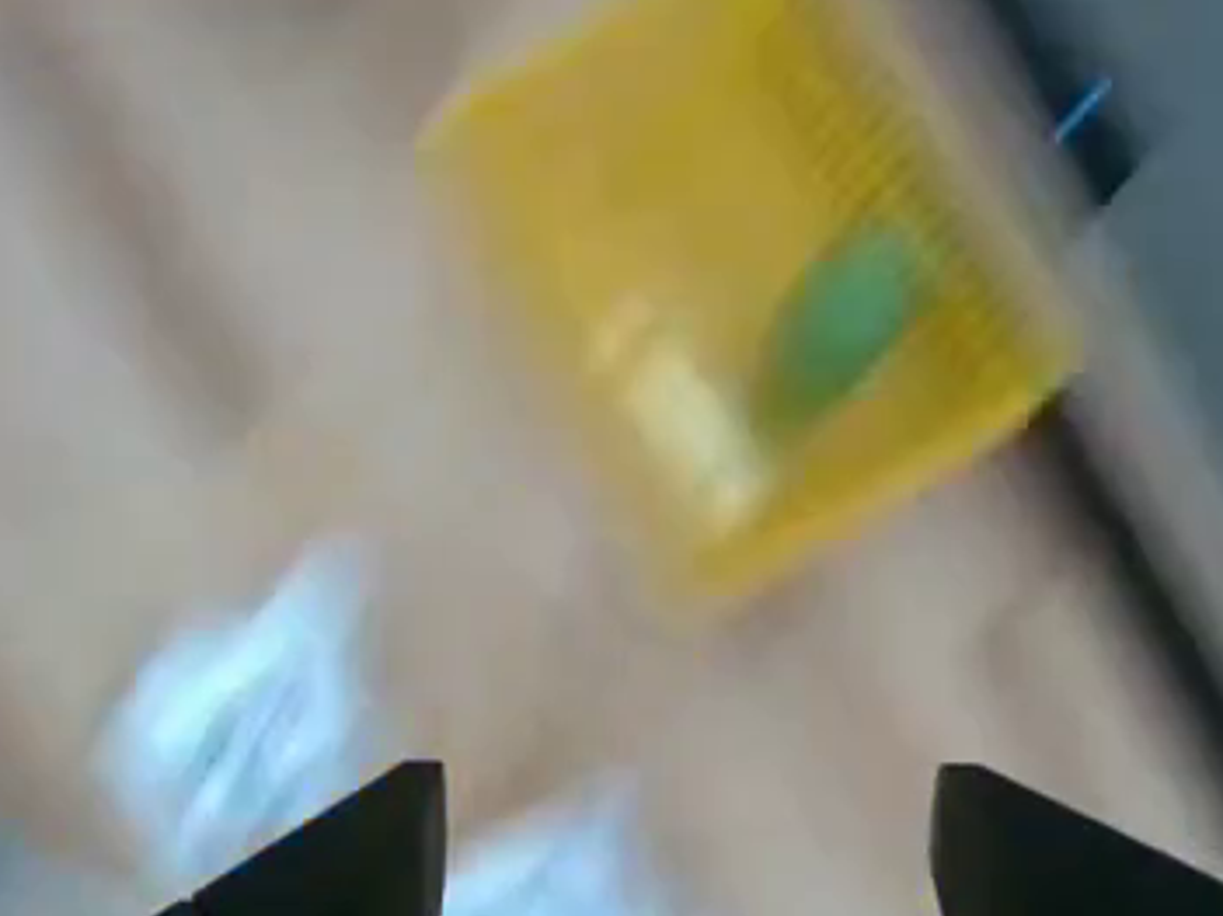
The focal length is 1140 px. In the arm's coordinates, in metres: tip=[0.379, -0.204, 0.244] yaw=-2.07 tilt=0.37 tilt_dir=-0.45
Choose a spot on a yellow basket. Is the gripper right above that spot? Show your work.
Yellow basket: pixel (709, 196)
Spot straight below the gripper: (629, 678)
Gap right in the picture ≈ 0.024 m
Gap up in the picture ≈ 0.152 m
Picture right, in the arm's axes = (cos(yaw), sin(yaw)) = (cos(-2.07), sin(-2.07)) = (-0.479, -0.878)
Picture up, in the arm's axes = (-sin(yaw), cos(yaw)) = (0.878, -0.479)
Move = gap right * picture right + gap up * picture up = 0.024 * (-0.479, -0.878) + 0.152 * (0.878, -0.479) = (0.122, -0.094) m
Target = tip + move = (0.379, -0.204) + (0.122, -0.094) = (0.501, -0.298) m
Distance to move = sqrt(0.122^2 + (-0.094)^2) = 0.154 m
Lined up (within 0.02 m)? 0.154 >= 0.02, so no
